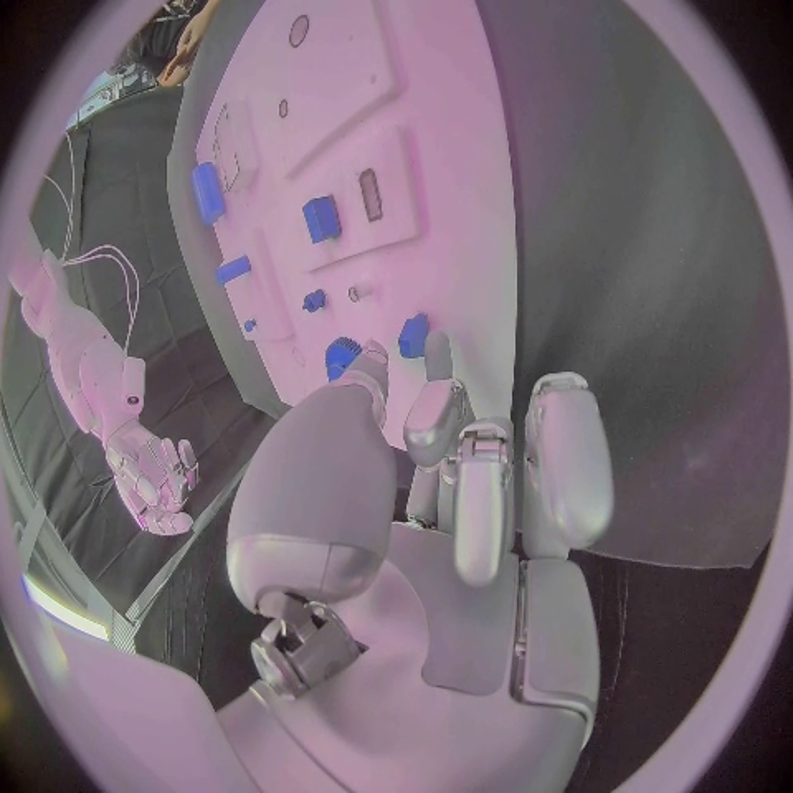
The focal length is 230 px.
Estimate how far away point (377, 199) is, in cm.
10.7
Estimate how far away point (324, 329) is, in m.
0.21
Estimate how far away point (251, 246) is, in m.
0.18
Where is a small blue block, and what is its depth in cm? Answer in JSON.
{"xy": [322, 223], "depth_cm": 12.0}
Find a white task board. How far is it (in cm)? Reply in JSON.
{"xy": [430, 260], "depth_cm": 12.0}
